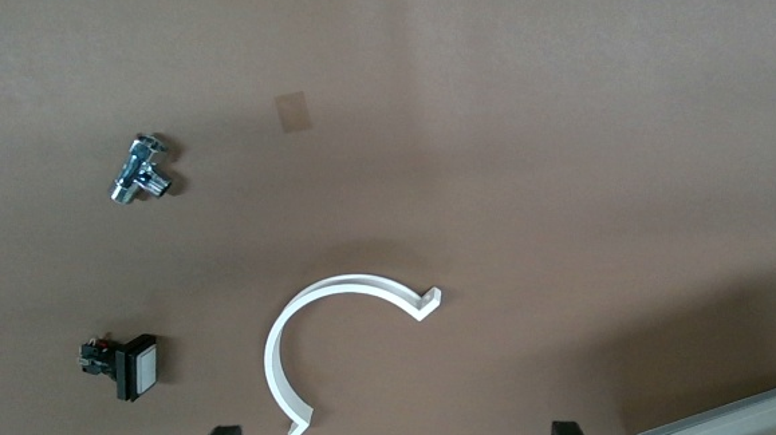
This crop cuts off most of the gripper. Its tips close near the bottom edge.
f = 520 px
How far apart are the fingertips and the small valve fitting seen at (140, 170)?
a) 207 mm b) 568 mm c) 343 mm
c) 343 mm
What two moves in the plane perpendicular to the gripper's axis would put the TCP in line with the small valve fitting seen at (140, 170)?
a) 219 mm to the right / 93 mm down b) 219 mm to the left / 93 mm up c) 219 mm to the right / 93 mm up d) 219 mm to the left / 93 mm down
b) 219 mm to the left / 93 mm up
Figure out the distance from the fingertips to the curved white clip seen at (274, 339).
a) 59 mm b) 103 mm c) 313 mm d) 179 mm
c) 313 mm
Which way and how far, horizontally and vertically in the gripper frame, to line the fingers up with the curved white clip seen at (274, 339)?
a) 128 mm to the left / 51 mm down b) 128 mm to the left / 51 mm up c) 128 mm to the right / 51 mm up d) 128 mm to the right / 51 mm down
a) 128 mm to the left / 51 mm down
